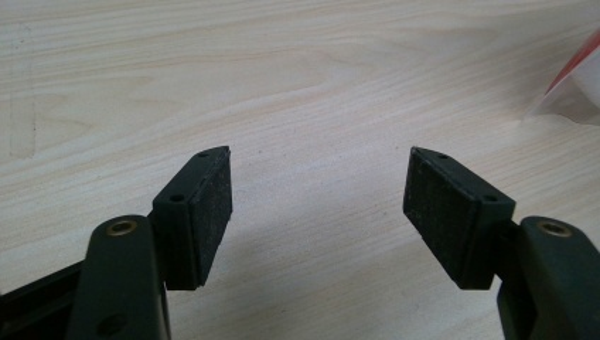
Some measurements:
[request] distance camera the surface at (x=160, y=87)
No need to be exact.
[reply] 154 mm.
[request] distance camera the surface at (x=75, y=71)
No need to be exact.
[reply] 154 mm.
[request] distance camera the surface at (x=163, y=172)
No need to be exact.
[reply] 133 mm.
